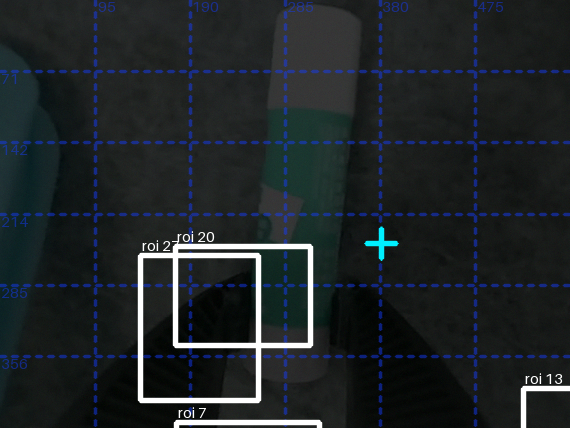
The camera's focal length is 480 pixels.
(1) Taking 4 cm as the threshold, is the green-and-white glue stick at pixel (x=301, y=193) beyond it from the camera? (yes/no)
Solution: Yes.
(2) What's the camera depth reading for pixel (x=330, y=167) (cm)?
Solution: 10.9 cm.
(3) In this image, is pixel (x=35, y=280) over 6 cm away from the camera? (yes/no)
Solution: Yes.
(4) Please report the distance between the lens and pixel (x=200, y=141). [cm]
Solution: 12.9 cm.
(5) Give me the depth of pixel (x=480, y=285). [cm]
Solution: 12.2 cm.
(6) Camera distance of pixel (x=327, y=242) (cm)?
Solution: 11.1 cm.
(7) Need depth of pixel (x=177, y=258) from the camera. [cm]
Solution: 12.9 cm.
